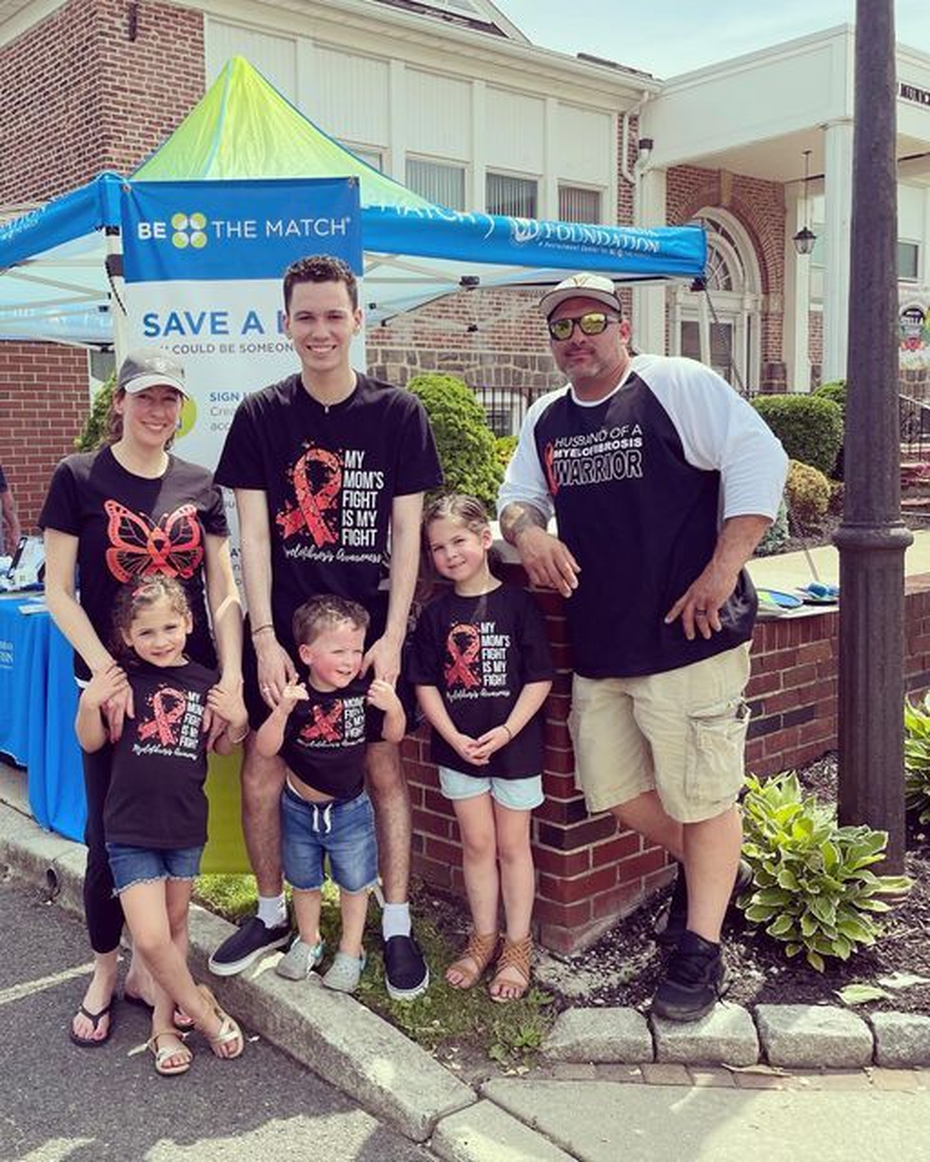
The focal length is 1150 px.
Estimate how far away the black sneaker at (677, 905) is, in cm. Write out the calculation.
Edge pixels: (654, 923), (753, 875)
Real span across the line of sight: about 33.1 cm
Apparent span = sqrt((753 - 654)^2 + (923 - 875)^2) = 110 px
Distance = focal length * real span / apparent span = 1150 * 33.1 / 110 = 346.0 cm
